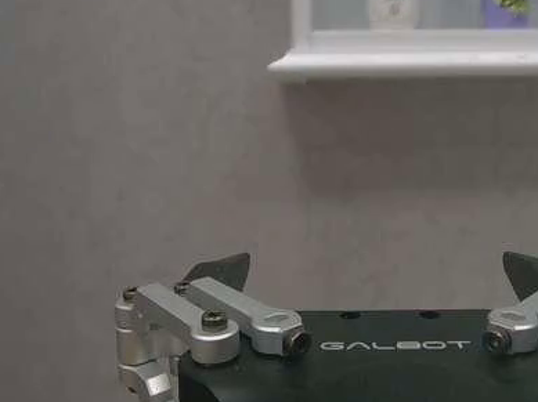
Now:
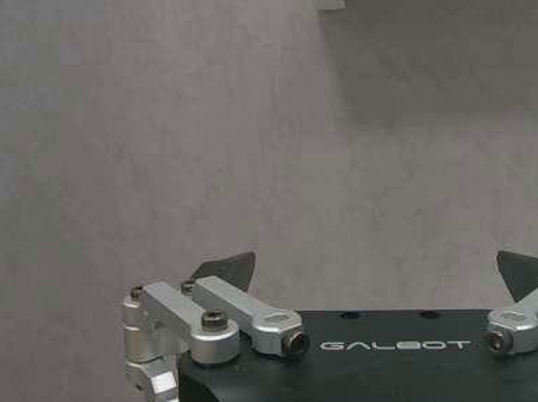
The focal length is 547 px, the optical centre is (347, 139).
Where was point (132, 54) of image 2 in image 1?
[91, 117]
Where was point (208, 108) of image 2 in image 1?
[168, 174]
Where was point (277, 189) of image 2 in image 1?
[234, 255]
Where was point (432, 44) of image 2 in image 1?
[389, 122]
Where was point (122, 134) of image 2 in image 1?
[77, 197]
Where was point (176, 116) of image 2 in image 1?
[135, 181]
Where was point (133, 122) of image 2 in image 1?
[90, 185]
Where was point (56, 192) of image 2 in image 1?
[3, 254]
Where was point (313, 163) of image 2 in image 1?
[270, 231]
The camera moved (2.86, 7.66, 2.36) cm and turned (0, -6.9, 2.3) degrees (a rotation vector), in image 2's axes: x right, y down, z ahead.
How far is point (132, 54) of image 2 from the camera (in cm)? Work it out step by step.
In image 1: (91, 117)
Lens distortion: small
Corrected for the turn = (91, 117) rotated by (0, 6.9, -2.3) degrees = (167, 127)
Parallax in y = 127 − 54 = 73 px
Pixels from centre = 127 − 139 = -12 px
Depth = (focal length × move down − pixels from centre × move ahead) ÷ parallax = (547 × 7.66 − (-12) × 2.36) ÷ 73 = (4190.02 − (-28.32)) ÷ 73 = 4218.34 ÷ 73 = 57.8 cm
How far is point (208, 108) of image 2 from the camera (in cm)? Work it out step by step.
In image 1: (168, 174)
Lens distortion: small
Corrected for the turn = (168, 174) rotated by (0, 6.9, -2.3) degrees = (240, 179)
Parallax in y = 179 − 108 = 71 px
Pixels from centre = 179 − 139 = 40 px
Depth = (focal length × move down − pixels from centre × move ahead) ÷ parallax = (547 × 7.66 − 40 × 2.36) ÷ 71 = (4190.02 − 94.4) ÷ 71 = 4095.62 ÷ 71 = 57.7 cm
